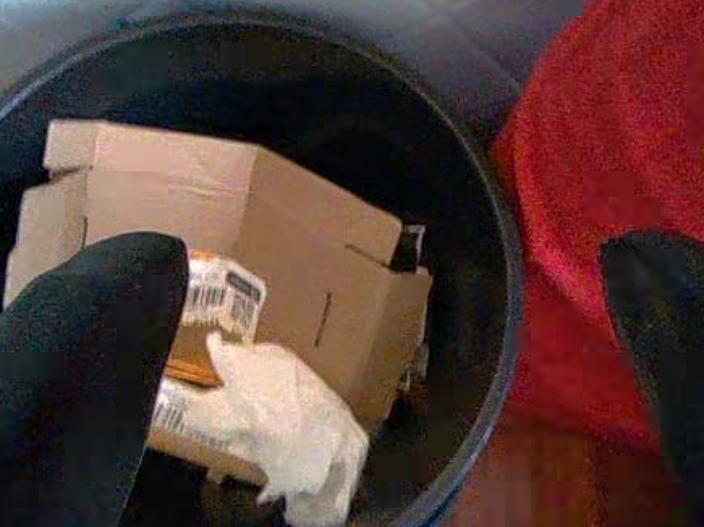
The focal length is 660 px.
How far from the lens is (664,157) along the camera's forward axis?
22.9 centimetres

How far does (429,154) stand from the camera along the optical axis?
1.217 feet

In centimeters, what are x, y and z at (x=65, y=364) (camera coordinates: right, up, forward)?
(-2.9, -1.0, 6.7)

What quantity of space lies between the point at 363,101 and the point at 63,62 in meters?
0.16

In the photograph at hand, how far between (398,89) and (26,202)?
211mm

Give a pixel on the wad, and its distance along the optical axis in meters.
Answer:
(282, 432), 0.379 meters

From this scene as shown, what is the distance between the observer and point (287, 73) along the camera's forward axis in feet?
1.26

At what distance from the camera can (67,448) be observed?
6.7cm

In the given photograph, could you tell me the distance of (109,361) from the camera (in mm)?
75

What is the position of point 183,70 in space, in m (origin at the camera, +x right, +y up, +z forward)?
(-0.098, 0.113, 0.379)

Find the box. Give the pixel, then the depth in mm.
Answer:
(264, 231), 404 mm

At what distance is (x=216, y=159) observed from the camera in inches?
15.59

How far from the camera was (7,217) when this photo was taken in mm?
362

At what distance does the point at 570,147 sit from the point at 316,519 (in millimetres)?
218

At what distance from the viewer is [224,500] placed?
14.50 inches

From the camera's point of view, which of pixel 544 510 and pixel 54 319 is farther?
pixel 544 510

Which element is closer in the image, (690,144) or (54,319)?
(54,319)

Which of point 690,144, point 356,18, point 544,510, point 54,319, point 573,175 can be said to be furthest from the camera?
point 544,510

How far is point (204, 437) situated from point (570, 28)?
28.7 cm
